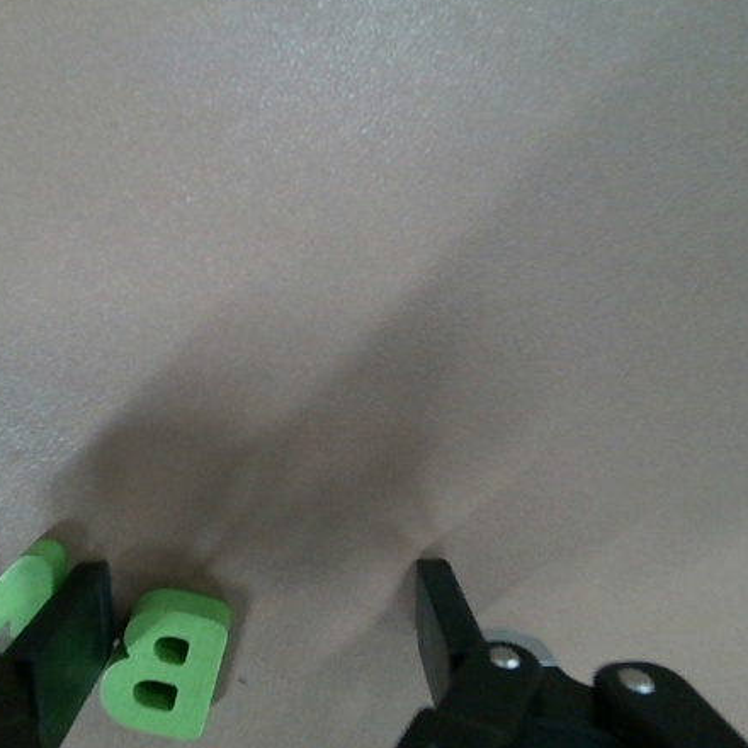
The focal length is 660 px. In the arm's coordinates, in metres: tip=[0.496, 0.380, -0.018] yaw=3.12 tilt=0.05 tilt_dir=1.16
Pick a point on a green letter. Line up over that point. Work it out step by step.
Green letter: at (157, 689)
Going straight down, the gripper lands at: (262, 584)
Gap right in the picture ≈ -0.024 m
Gap up in the picture ≈ -0.016 m
Picture right, in the arm's axes = (cos(yaw), sin(yaw)) = (cos(3.12), sin(3.12)) = (-1.000, 0.022)
Picture up, in the arm's axes = (-sin(yaw), cos(yaw)) = (-0.022, -1.000)
Move = gap right · picture right + gap up · picture up = -0.024 · (-1.000, 0.022) + (-0.016) · (-0.022, -1.000) = (0.024, 0.015) m
New position = tip + move = (0.496, 0.380) + (0.024, 0.015) = (0.520, 0.395) m
Length of the move = √(0.024² + 0.015²) = 0.028 m
Lined up to begin with (within 0.02 m)? 0.028 ≥ 0.02, so no
